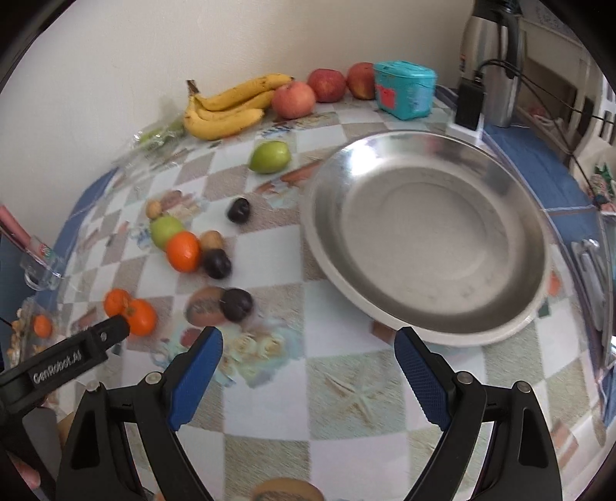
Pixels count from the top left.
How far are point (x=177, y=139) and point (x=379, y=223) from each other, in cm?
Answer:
49 cm.
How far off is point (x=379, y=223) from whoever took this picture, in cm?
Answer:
20 cm.
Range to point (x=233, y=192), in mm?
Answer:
267 mm.
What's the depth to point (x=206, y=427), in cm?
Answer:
14 cm.
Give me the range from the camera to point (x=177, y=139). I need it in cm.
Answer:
43 cm.
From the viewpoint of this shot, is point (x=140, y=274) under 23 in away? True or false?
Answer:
True.
